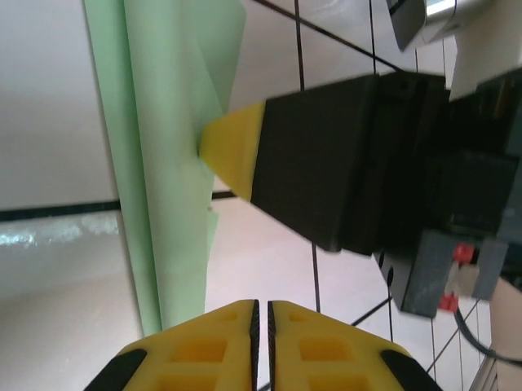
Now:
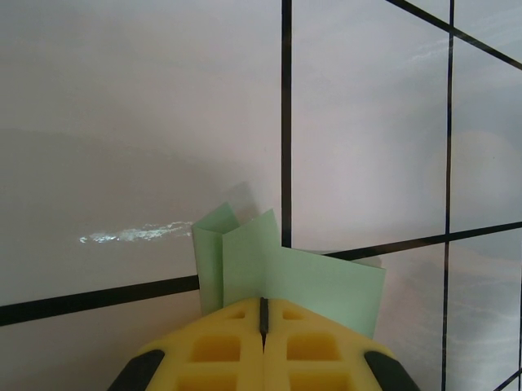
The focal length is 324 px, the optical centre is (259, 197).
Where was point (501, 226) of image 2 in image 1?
[351, 44]
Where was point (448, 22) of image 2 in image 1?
out of view
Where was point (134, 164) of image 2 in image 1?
out of view
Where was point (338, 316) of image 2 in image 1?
[192, 14]
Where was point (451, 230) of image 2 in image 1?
[301, 15]
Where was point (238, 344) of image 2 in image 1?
on the gripper
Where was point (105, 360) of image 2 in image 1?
out of view
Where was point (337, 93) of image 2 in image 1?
out of view
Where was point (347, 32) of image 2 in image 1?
out of view
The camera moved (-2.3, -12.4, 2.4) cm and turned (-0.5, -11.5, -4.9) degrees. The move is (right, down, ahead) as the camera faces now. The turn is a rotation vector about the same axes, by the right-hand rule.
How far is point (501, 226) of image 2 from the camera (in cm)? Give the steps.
Match in image 1: (351, 44)
Lens distortion: small
Without the rotation = (351, 44) rotated by (0.5, 11.5, 4.9) degrees = (442, 39)
Disparity in y = 39 − 226 = -187 px
Pixels from centre = 39 − 197 = -158 px
Depth = (focal length × move down − pixels from centre × move ahead) / disparity = (324 × (-12.4) − (-158) × 2.4) / (-187) = (-4017.6 − (-379.2)) / (-187) = -3638.4 / (-187) = 19.5 cm
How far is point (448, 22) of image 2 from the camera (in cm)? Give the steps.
Match in image 1: out of view, so can't triangulate
Estimated depth ≈ 15.1 cm
